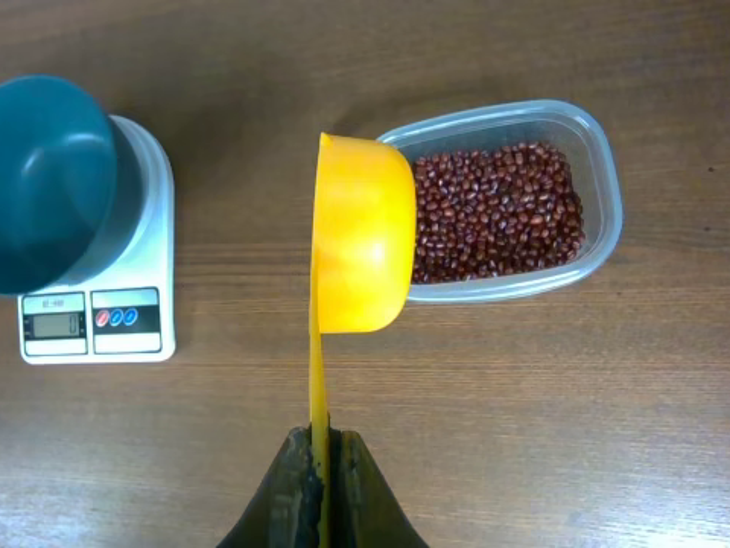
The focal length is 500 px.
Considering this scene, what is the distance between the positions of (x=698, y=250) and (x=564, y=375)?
127mm

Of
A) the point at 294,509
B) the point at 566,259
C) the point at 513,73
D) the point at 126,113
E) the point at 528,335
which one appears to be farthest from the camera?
the point at 126,113

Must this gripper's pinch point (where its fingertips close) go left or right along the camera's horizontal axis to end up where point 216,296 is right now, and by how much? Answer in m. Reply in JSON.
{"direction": "left", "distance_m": 0.121}

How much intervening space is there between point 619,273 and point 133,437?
16.24 inches

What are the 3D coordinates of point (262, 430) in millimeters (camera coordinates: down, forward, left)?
(127, 396, 84)

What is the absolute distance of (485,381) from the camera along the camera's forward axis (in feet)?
1.220

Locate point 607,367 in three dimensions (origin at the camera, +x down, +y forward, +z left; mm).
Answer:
(66, 359, -171)

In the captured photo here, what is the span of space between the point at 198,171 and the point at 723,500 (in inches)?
18.32

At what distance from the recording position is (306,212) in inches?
16.34

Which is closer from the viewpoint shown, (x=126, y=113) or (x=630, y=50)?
(x=630, y=50)

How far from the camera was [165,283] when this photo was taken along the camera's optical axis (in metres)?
0.406

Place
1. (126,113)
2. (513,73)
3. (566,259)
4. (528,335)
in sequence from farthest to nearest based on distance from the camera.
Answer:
(126,113) → (513,73) → (528,335) → (566,259)

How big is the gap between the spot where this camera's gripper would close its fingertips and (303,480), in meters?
0.024

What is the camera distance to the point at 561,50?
0.396 m

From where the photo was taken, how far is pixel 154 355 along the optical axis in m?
0.406

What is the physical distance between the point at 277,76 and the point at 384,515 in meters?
0.436

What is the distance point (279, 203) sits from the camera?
42.0cm

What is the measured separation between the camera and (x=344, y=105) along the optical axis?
1.385 feet

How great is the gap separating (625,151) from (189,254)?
0.360m

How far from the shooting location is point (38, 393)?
43.7 centimetres

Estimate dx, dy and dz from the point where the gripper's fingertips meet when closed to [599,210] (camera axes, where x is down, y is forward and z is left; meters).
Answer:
(-0.073, 0.217, -0.150)

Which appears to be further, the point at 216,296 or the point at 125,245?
the point at 216,296

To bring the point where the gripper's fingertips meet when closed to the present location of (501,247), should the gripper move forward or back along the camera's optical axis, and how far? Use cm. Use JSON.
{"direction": "forward", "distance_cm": 24.6}

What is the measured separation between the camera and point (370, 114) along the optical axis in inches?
16.42

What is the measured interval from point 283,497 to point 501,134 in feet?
1.043

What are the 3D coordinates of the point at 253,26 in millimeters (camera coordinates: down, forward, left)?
(-229, 450, 104)

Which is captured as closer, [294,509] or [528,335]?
[294,509]
